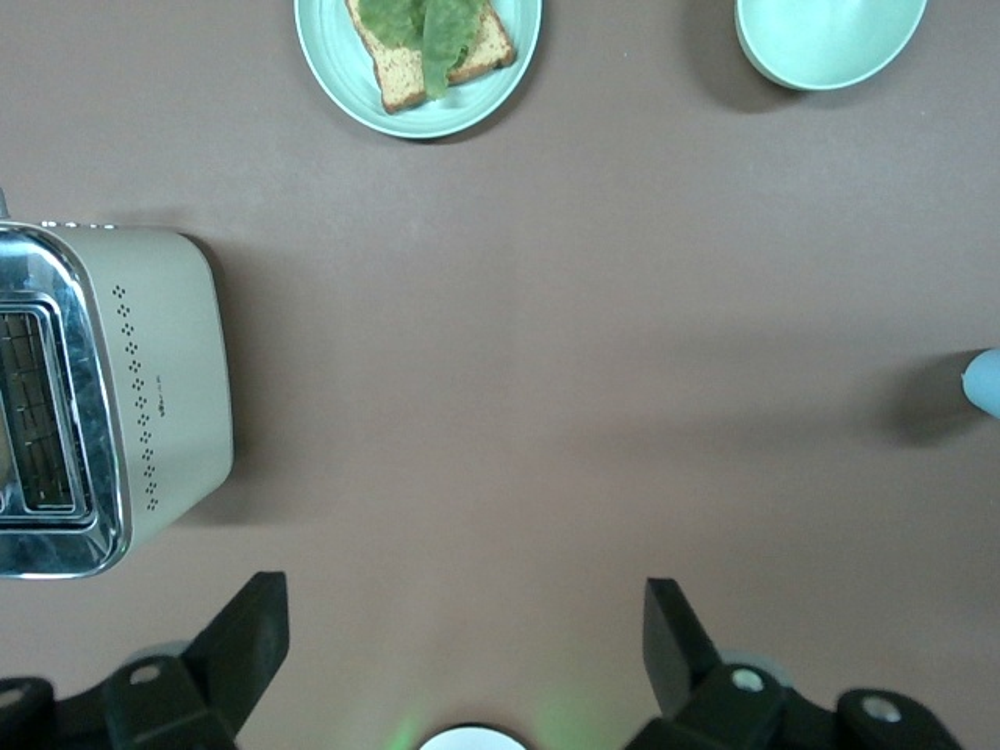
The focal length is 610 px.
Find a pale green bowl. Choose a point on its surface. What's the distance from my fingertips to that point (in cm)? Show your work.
Where the fingertips would meet: at (466, 610), depth ≈ 16.4 cm
Pale green bowl: at (828, 38), depth ≈ 48.0 cm
Ahead = object depth − fingertip depth = 48.0 − 16.4 = 31.6 cm
Right of the fingertips ≈ 27.0 cm
Down from the fingertips ≈ -33.7 cm
Total distance = √(ahead² + right² + down²) = √(31.6² + 27.0² + (-33.7)²) = 53.5 cm
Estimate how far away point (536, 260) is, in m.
0.540
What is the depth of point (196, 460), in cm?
50.7
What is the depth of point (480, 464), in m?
0.585
